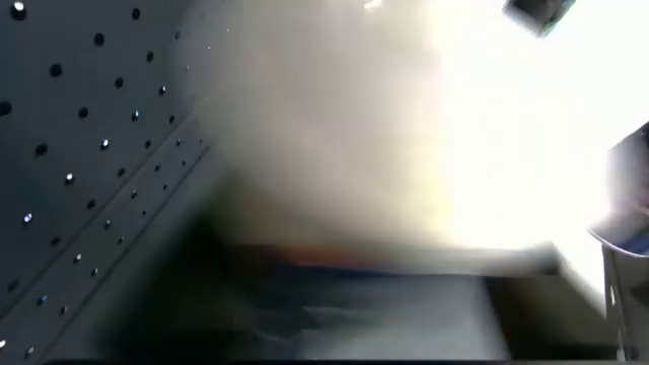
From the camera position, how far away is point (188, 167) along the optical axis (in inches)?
10.39

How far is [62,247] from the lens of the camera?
178 millimetres

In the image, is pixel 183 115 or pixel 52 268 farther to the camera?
pixel 183 115

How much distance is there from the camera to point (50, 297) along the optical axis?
0.182 meters

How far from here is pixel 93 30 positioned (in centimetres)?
14.8

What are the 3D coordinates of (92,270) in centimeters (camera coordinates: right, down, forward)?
(-14.3, 5.0, 20.6)

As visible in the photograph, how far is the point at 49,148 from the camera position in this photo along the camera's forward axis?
0.150 meters

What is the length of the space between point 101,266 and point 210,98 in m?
0.141

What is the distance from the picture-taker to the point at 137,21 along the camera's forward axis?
16.9cm

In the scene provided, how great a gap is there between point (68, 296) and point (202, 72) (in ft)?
0.544

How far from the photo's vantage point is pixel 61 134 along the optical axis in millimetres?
152

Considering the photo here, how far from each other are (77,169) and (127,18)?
0.260 ft

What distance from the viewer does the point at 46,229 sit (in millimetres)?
164

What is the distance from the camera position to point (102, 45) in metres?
0.155

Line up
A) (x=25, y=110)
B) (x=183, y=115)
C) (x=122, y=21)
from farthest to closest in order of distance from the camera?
(x=183, y=115) → (x=122, y=21) → (x=25, y=110)

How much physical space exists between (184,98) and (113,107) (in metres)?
0.061

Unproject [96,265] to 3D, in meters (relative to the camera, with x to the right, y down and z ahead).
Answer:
(-0.141, 0.047, 0.207)

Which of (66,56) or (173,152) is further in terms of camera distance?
(173,152)

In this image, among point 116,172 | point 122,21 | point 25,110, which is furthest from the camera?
point 116,172

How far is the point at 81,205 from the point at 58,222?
0.54 inches

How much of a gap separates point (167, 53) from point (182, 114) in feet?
0.154

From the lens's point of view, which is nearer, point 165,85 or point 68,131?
point 68,131

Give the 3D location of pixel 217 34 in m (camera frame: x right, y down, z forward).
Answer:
(-0.077, -0.113, 0.244)
